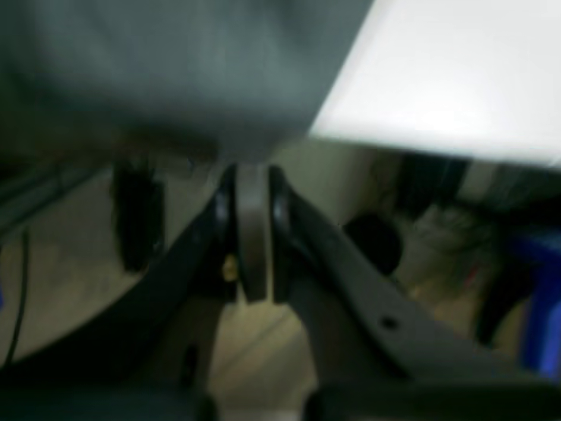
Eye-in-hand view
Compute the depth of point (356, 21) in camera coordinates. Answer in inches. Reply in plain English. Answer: Point (356, 21) lies at roughly 3.9 inches from the camera.
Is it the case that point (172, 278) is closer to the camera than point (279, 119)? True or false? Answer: True
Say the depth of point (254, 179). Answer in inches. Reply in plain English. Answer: Point (254, 179) lies at roughly 3.6 inches from the camera.
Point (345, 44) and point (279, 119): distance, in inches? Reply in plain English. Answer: The segment joining point (345, 44) and point (279, 119) has a length of 1.2 inches.
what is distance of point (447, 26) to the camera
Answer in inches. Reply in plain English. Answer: The z-distance from the camera to point (447, 26) is 4.0 inches.
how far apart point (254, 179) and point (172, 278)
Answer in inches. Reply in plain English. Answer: Measured in 3D, the distance from point (254, 179) to point (172, 278) is 1.4 inches.
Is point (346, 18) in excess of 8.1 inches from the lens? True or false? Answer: False
